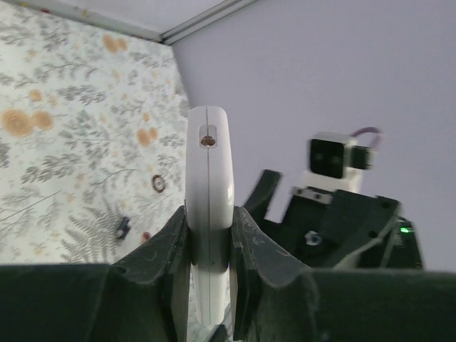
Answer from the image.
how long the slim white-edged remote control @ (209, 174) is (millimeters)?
103 mm
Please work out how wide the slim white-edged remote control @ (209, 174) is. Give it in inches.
0.7 in
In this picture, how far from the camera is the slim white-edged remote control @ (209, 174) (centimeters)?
10.9 cm
